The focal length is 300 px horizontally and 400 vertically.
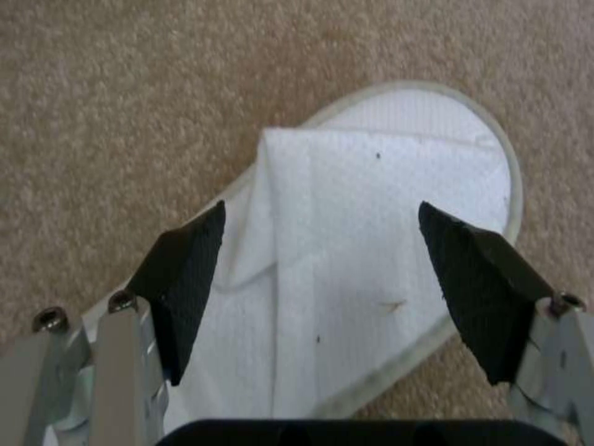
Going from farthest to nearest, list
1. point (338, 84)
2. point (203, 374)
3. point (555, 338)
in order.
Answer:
1. point (338, 84)
2. point (203, 374)
3. point (555, 338)

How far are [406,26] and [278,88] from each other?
0.310 feet

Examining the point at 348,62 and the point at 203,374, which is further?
the point at 348,62

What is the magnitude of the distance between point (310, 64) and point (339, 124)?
1.62 inches

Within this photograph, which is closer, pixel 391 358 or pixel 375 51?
pixel 391 358

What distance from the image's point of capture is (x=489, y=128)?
0.188m

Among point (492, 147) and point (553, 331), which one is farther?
point (492, 147)

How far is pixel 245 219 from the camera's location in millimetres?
166

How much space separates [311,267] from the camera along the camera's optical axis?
0.537ft

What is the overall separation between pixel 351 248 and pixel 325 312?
30mm

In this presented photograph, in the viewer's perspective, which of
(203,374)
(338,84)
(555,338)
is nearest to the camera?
(555,338)

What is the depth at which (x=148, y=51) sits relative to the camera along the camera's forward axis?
7.77 inches

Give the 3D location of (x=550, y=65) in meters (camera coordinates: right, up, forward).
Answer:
(0.168, 0.078, 0.197)

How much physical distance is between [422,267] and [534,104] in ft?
0.374

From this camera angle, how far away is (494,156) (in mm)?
179

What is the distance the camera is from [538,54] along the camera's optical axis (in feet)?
0.653

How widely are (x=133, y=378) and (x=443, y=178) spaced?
17.0 centimetres

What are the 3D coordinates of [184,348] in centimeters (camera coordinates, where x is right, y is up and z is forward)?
(-3.5, -2.9, 9.3)

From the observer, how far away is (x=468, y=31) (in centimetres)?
20.4

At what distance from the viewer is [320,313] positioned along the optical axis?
16.1 cm

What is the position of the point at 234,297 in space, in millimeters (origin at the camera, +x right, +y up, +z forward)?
(-34, -30, 161)

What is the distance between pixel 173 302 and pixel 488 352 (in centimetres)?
9.7

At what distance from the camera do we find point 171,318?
8.5 cm
